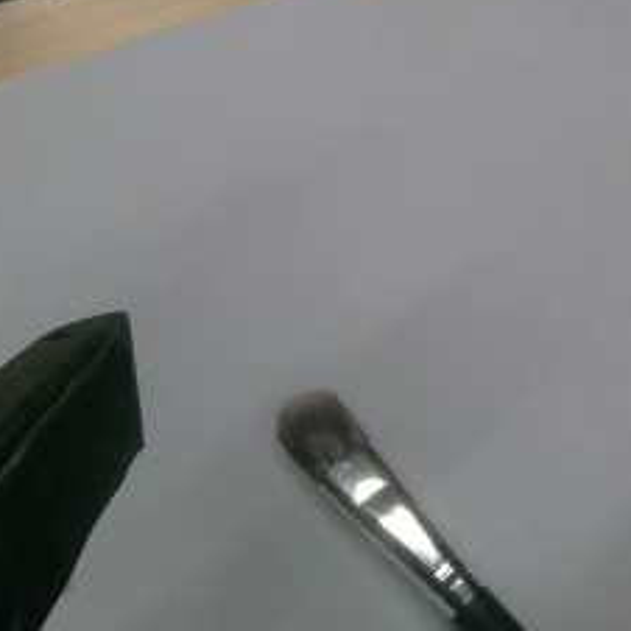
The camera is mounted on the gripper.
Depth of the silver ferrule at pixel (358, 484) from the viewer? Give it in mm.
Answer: 166mm
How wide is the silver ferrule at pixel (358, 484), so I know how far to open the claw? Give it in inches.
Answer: 0.5in
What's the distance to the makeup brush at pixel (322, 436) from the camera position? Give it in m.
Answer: 0.168m
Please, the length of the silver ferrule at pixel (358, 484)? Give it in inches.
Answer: 1.8in
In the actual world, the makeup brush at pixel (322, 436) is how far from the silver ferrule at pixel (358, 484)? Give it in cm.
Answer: 1.6cm
